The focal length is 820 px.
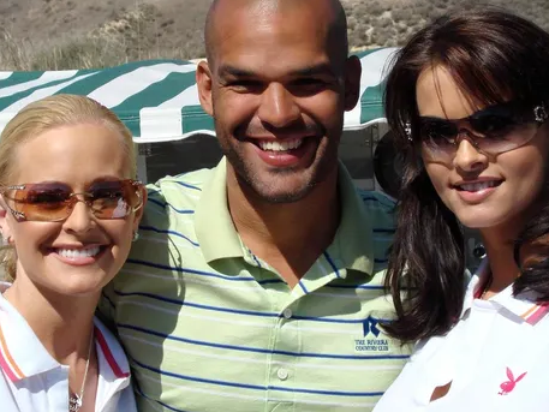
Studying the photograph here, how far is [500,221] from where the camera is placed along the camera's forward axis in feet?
6.37

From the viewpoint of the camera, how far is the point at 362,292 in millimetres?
2313

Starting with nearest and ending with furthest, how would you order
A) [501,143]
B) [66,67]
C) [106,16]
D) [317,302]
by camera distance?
[501,143], [317,302], [66,67], [106,16]

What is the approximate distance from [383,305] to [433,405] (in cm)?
47

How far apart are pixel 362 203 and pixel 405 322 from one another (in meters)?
0.45

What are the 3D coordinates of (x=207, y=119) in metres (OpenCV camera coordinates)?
(-0.36, -0.46, 4.40)

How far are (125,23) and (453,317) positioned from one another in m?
33.7

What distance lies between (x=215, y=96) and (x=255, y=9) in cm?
26

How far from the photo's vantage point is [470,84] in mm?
1931

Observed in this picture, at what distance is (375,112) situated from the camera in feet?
13.9

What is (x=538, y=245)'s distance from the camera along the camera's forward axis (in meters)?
1.97

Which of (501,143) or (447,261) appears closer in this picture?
(501,143)

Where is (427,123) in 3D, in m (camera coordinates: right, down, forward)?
(0.38, -0.21, 2.03)

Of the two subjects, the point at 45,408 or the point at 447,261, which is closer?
the point at 45,408

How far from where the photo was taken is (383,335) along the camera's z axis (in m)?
2.25

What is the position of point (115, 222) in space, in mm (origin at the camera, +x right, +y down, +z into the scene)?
(-397, 42, 2058)

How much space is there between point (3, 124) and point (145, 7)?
3328 cm

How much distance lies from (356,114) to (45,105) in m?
2.41

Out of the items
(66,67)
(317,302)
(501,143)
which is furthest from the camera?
(66,67)

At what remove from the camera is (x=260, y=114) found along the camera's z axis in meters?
2.20

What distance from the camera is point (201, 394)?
2.21 m

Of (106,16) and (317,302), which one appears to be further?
(106,16)

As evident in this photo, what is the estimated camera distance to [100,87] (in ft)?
16.9
